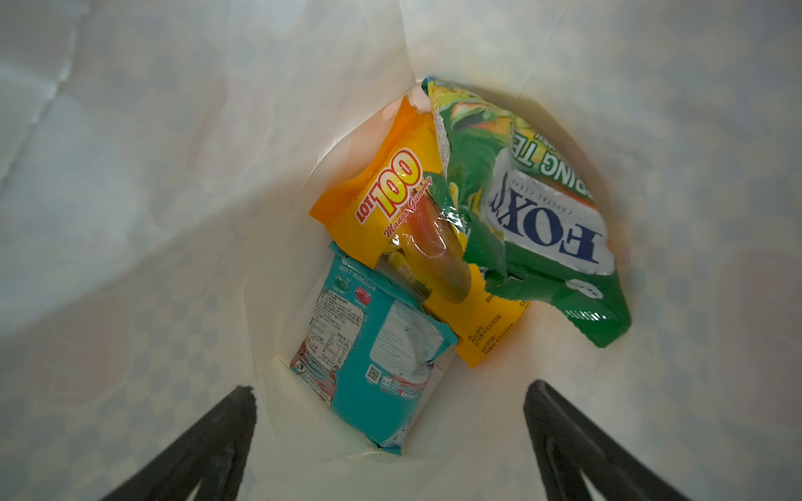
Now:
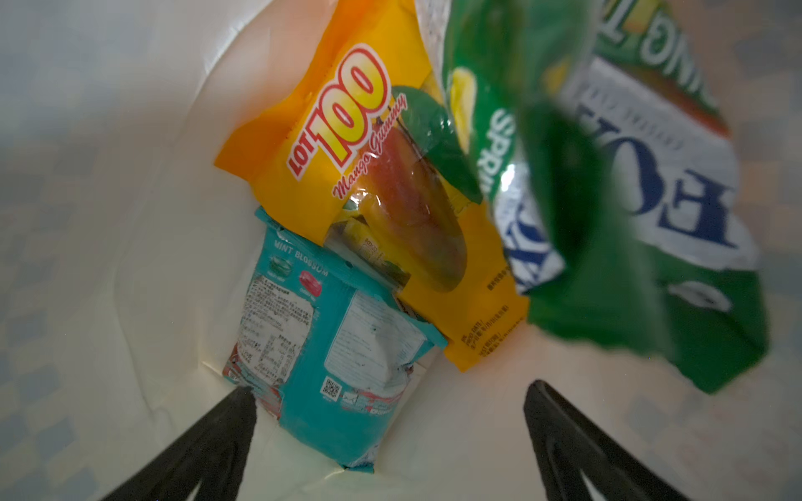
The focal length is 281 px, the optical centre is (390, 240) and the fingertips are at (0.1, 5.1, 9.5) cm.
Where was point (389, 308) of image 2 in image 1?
[417, 313]
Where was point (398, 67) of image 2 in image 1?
[427, 161]
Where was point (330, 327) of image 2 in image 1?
[375, 327]
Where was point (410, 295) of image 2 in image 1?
[432, 303]
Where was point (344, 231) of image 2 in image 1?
[388, 259]
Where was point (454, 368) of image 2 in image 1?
[465, 365]
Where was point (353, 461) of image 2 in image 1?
[385, 440]
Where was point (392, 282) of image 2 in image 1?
[420, 294]
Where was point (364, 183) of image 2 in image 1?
[404, 228]
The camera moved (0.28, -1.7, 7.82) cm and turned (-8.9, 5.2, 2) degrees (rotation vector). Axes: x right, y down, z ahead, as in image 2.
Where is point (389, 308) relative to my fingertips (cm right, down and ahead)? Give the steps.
In image 1: (417, 313)
Lens distortion: small
With the camera's turn undone = (417, 313) rotated by (8.9, -5.2, -2) degrees = (393, 267)
Parallax in y = 267 - 308 = -41 px
Pixels from centre = 267 - 240 = 27 px
Depth = (focal length × move down - pixels from centre × move ahead) / parallax = (281 × (-1.7) - 27 × 7.82) / (-41) = (-477.7 - 211.14) / (-41) = -688.84 / (-41) = 16.8 cm
Right of the camera ≈ -0.1 cm
Down from the camera ≈ 3.8 cm
From the fingertips = (right, down, depth) - fingertips = (-0.1, 3.8, 16.8) - (0.1, 5.1, 9.5) = (-0.2, -1.3, 7.3) cm
Would closing now pinch that exact spot? no
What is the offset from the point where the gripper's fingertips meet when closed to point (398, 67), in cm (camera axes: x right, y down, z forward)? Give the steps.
In image 1: (427, 161)
Lens distortion: small
With the camera's turn undone = (427, 161) rotated by (8.9, -5.2, -2) degrees = (399, 111)
Parallax in y = 111 - 67 = 44 px
Pixels from centre = 111 - 240 = -129 px
Depth = (focal length × move down - pixels from centre × move ahead) / parallax = (281 × (-1.7) - (-129) × 7.82) / 44 = (-477.7 - (-1008.78)) / 44 = 531.08 / 44 = 12.1 cm
Right of the camera ≈ 0.3 cm
Down from the camera ≈ -7.0 cm
From the fingertips = (right, down, depth) - fingertips = (0.3, -7.0, 12.1) - (0.1, 5.1, 9.5) = (0.2, -12.1, 2.6) cm
Would closing now pinch that exact spot? no
